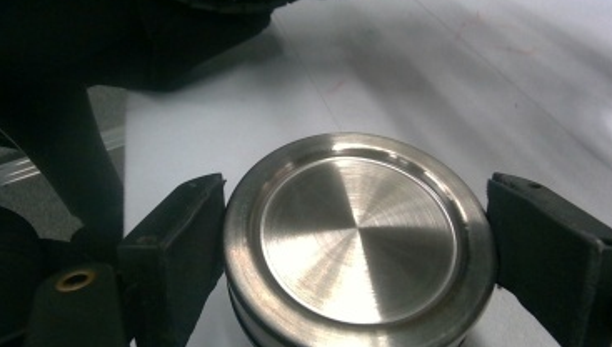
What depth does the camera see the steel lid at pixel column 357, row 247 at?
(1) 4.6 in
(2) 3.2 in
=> 2
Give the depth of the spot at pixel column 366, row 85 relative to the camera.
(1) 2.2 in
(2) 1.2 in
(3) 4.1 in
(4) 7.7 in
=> 4
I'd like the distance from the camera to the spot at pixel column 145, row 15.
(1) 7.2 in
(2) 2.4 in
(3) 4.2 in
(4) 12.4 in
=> 1
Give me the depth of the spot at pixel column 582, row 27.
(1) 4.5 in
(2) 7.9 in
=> 2
